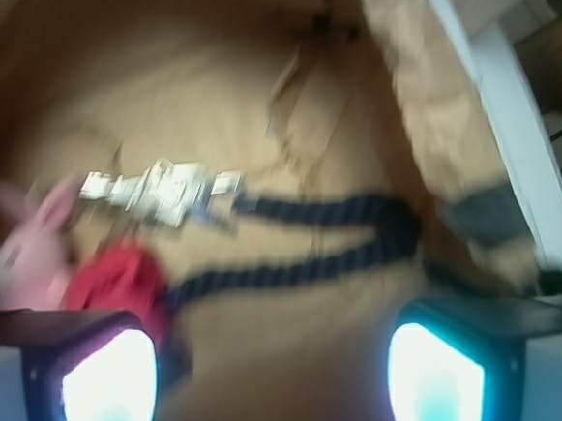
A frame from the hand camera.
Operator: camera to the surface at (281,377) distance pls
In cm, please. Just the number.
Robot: 18.4
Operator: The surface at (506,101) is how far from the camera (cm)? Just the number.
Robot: 21.7
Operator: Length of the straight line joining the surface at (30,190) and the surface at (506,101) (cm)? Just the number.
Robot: 30.9
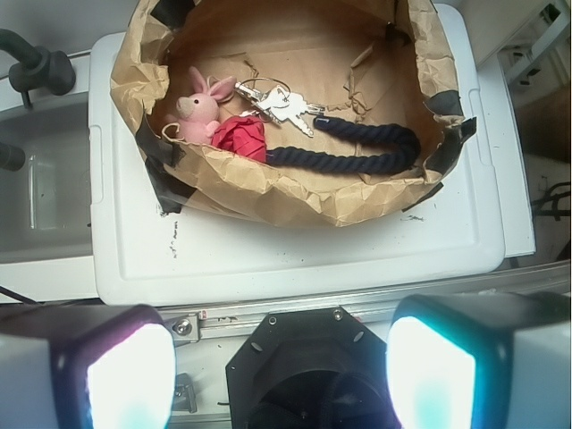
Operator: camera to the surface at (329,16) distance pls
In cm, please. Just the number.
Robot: 29.0
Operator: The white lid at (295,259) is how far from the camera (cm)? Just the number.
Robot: 29.7
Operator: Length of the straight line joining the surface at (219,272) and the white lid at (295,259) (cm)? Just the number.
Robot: 7.8
